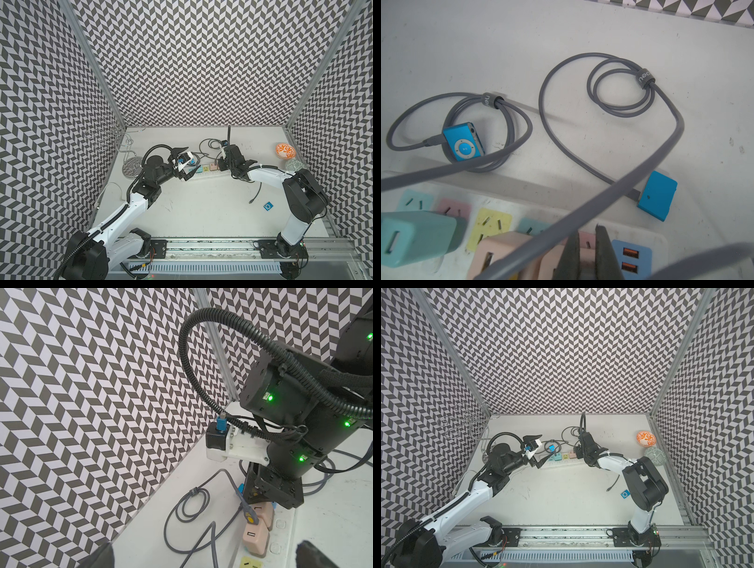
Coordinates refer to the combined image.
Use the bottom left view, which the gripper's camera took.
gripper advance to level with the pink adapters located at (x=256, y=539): 136 mm
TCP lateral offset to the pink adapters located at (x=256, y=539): 92 mm right
